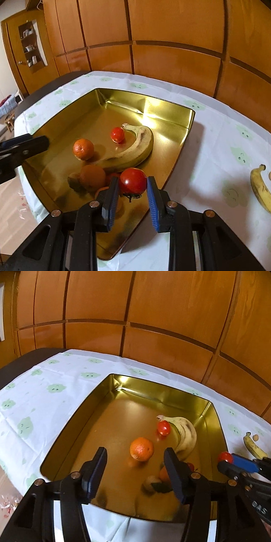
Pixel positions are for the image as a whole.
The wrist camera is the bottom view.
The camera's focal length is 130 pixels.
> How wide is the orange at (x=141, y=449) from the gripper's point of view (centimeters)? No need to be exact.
4 centimeters.
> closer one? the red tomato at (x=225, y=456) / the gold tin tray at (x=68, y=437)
The red tomato.
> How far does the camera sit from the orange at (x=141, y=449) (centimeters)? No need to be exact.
19 centimeters.
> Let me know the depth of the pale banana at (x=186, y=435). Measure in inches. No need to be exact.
9 inches.
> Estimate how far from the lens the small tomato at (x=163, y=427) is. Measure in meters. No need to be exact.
0.24 meters.
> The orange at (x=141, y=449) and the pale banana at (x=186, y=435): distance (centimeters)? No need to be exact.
10 centimeters.
